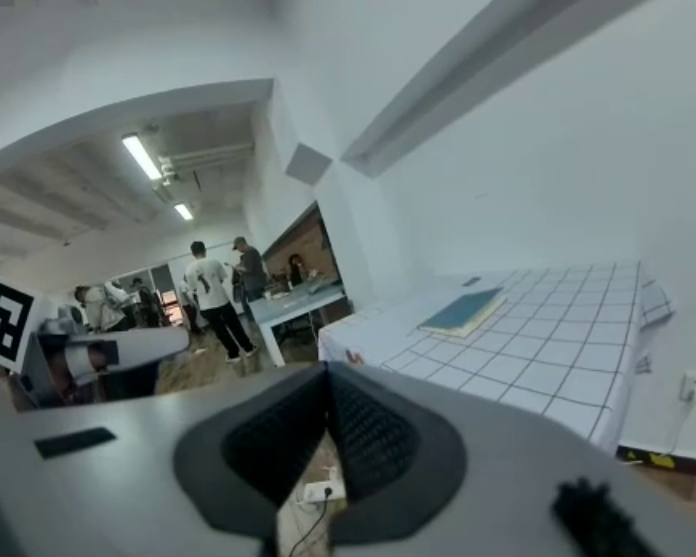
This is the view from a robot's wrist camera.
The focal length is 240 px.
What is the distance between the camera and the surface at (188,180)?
3.4 m
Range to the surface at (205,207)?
5.1 m
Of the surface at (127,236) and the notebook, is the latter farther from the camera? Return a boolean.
False
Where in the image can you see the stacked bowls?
Not visible
